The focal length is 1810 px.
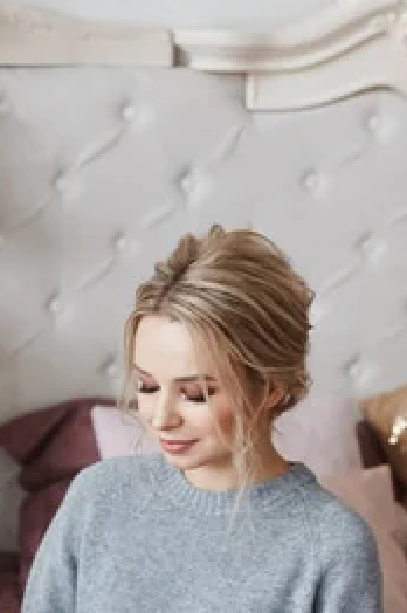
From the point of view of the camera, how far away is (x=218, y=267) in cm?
171

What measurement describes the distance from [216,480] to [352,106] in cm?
110

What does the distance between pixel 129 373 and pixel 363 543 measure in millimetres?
283

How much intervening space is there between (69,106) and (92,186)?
124 mm

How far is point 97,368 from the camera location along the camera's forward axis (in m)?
2.75

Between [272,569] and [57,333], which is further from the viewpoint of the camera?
[57,333]

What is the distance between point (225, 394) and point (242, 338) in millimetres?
57

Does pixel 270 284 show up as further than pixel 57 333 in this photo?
No

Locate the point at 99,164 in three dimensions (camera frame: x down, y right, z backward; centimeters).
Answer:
(-21, -15, -268)

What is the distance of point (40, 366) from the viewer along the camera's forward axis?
2723 mm

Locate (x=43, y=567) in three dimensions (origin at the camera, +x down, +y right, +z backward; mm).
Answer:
(273, -168, -1892)

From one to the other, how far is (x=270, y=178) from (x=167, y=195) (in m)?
0.16

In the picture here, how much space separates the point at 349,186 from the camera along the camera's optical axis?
2805 mm

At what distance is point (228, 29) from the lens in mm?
2738

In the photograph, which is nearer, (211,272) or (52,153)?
(211,272)

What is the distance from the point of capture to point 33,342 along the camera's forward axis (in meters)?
2.72

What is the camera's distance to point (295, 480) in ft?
5.94

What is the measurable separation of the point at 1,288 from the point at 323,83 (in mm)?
582

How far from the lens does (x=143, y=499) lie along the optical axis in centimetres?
184

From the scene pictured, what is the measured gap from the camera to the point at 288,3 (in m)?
2.77

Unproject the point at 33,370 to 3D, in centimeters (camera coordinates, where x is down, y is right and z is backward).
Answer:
(10, -26, -272)
